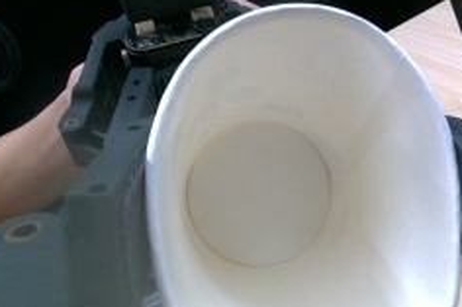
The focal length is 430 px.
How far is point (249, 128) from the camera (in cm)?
14.1
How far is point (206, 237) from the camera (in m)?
0.143
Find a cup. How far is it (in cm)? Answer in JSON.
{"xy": [290, 176], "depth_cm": 14.5}
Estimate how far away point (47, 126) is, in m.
0.362
